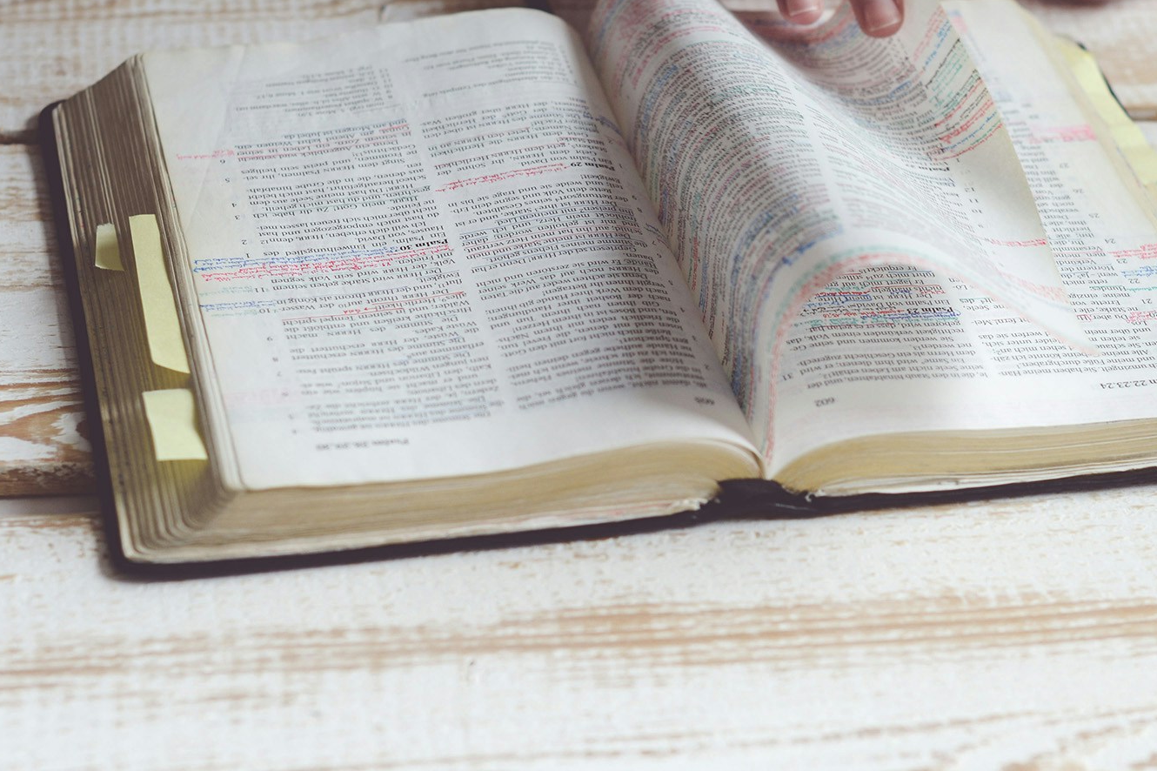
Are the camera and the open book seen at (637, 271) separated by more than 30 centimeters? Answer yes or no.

yes

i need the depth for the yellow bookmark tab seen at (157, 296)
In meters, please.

around 0.548 meters

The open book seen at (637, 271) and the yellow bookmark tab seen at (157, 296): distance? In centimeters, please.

around 12.7 centimeters

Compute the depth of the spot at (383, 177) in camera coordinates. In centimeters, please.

around 58.2 centimeters

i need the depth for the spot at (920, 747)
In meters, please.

around 0.506 meters

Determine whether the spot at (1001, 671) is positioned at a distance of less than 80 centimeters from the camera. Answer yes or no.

yes

